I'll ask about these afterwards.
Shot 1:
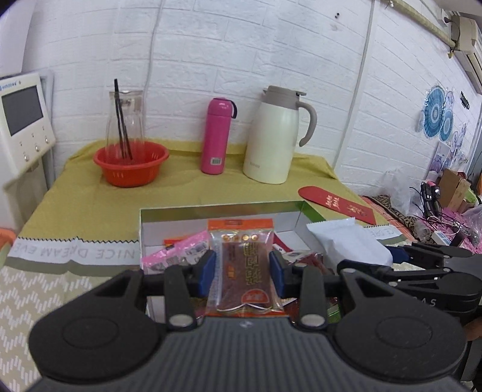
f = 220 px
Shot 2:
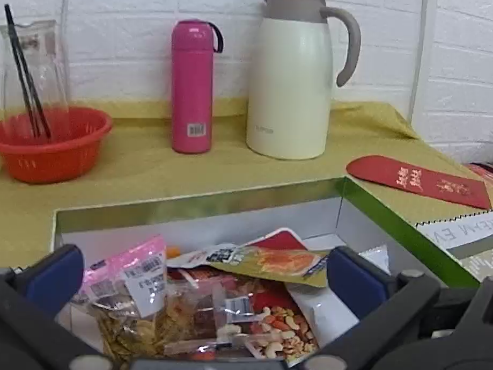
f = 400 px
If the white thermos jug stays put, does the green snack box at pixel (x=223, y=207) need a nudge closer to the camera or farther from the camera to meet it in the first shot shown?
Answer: farther
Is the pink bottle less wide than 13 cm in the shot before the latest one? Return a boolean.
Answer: True
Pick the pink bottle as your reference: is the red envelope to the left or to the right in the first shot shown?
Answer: right
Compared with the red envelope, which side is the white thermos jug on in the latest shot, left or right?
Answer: left
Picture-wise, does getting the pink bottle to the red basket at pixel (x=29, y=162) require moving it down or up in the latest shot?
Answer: down
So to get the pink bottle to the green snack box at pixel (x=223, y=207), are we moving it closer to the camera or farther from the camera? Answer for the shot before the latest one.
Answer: closer
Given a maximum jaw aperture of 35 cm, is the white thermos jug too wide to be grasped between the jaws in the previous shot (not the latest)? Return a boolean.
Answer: False
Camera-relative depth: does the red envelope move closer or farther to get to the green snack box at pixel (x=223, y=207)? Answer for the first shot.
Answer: closer
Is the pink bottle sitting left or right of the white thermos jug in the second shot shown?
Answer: left
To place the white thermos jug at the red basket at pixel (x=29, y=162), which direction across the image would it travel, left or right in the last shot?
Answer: left
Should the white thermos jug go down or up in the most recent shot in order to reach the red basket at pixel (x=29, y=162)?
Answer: down
